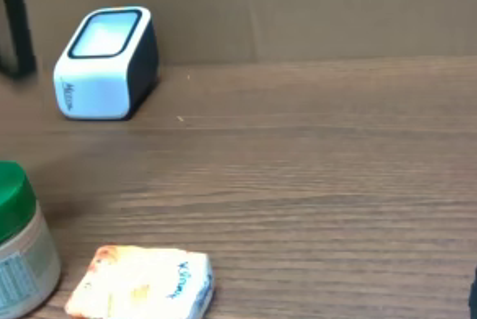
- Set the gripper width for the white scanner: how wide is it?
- 113 mm
